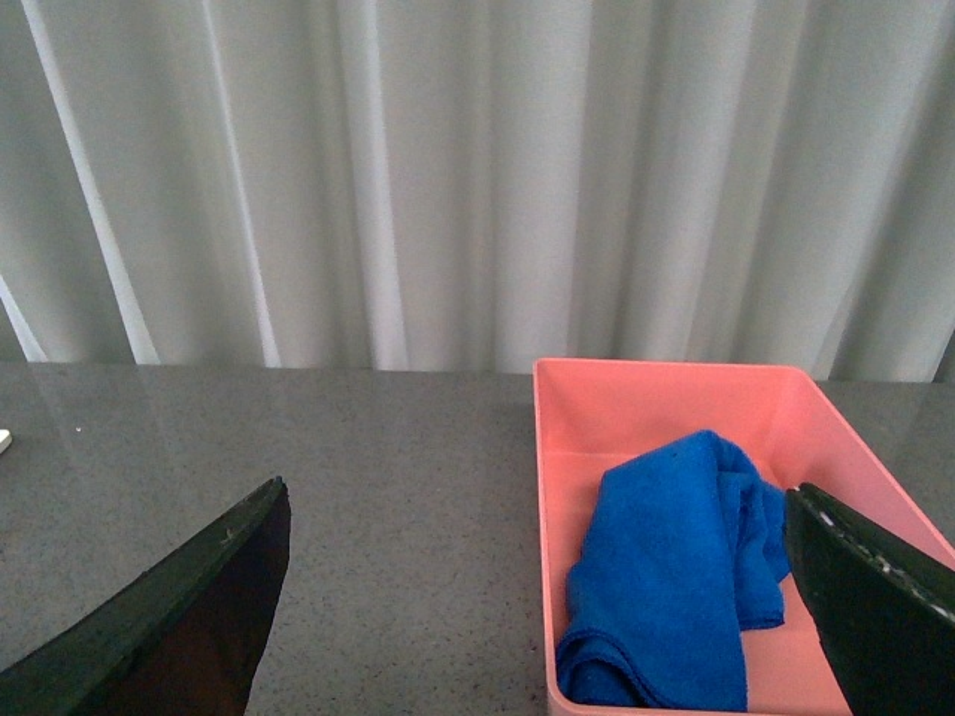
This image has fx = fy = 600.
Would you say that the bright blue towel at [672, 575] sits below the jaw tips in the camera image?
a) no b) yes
b
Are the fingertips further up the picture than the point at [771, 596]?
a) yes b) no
a
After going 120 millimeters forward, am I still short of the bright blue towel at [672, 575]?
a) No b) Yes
b
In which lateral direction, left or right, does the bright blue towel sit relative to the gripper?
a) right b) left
a
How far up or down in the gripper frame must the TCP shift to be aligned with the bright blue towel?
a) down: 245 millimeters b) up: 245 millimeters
a
